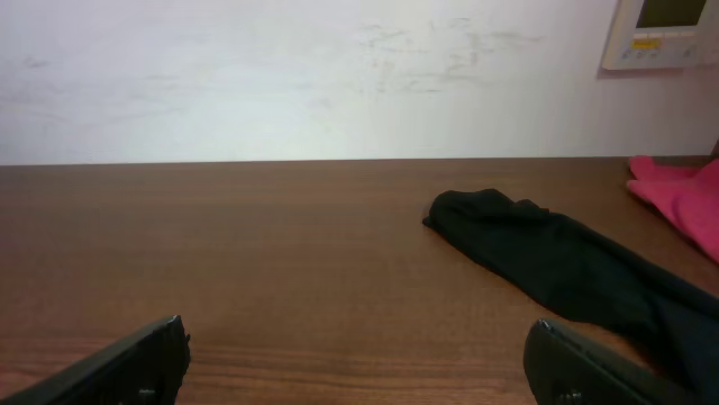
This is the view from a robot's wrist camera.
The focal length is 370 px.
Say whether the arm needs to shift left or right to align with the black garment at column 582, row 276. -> right
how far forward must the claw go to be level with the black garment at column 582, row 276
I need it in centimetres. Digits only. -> 20.3
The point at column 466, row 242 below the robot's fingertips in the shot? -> no
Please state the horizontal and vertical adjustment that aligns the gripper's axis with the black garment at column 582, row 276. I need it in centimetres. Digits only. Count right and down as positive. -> (20.6, 12.8)
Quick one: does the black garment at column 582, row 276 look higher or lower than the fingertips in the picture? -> higher
